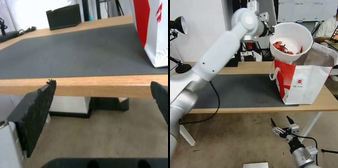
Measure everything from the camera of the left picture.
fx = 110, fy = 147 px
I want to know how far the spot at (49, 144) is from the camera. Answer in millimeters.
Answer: ~1209 mm
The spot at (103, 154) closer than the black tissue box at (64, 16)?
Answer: No
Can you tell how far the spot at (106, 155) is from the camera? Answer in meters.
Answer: ~0.986 m
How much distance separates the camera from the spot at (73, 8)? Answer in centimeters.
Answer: ~74.0 cm
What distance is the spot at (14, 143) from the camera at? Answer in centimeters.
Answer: ~6.9 cm
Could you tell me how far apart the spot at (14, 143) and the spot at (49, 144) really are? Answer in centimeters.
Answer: ~126.2 cm
